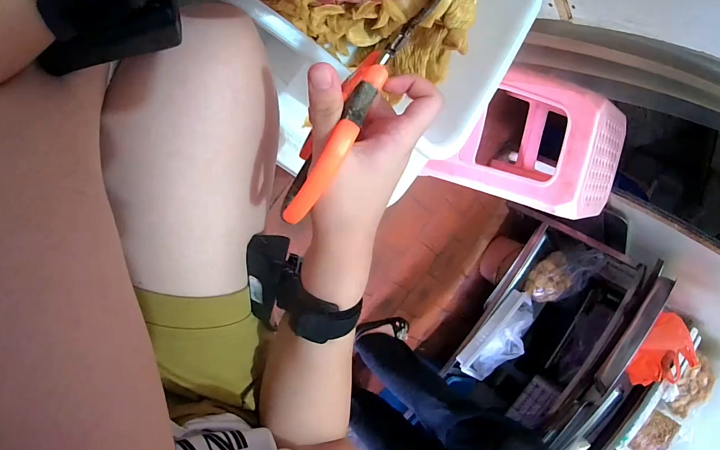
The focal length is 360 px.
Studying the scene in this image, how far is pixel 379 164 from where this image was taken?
0.215 metres

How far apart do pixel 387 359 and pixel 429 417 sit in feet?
0.720

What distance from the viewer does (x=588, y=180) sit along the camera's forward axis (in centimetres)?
65.8

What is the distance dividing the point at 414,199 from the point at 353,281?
79.7 centimetres

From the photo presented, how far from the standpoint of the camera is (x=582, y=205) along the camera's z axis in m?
0.673

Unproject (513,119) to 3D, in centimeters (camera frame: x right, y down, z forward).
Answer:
(51.4, -35.2, 108.8)

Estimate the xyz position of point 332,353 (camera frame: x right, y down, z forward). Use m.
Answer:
(-0.021, 0.097, 0.260)

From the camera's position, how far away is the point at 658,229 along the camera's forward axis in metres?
0.798

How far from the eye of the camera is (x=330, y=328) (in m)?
0.251

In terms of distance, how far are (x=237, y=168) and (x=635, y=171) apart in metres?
2.544

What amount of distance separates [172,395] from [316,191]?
0.647ft

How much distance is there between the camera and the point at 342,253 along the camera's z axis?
0.764ft

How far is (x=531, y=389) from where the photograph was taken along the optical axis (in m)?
1.384

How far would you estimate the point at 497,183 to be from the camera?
0.762 m

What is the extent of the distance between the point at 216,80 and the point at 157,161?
61 mm

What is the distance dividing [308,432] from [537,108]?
1.101m

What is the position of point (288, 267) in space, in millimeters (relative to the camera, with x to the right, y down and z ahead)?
(-53, 32, 265)

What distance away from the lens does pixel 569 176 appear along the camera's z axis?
0.643 meters
